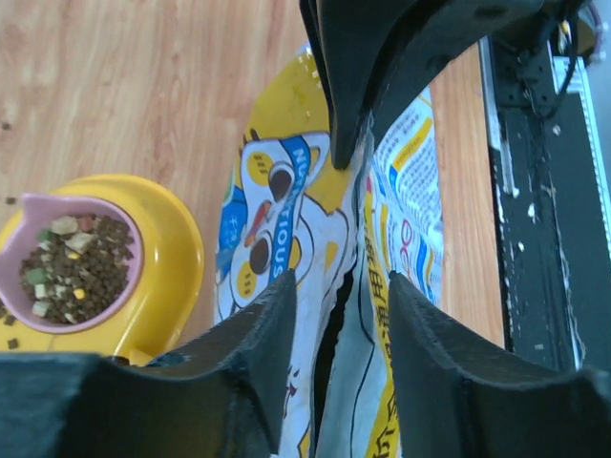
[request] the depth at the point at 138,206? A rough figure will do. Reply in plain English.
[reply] In this image, the depth of the point at 138,206 is roughly 42 cm.
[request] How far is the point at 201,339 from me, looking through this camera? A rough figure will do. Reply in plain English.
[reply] The range from the camera to the point at 201,339 is 9 cm.
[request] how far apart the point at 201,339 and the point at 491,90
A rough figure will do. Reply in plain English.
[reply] The point at 491,90 lies at a distance from the point at 201,339 of about 50 cm.
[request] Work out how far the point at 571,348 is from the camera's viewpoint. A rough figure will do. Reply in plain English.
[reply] Measured from the camera, the point at 571,348 is 39 cm away.
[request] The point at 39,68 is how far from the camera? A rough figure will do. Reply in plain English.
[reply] The distance from the camera to the point at 39,68 is 51 cm.
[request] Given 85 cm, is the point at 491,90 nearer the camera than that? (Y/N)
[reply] Y.
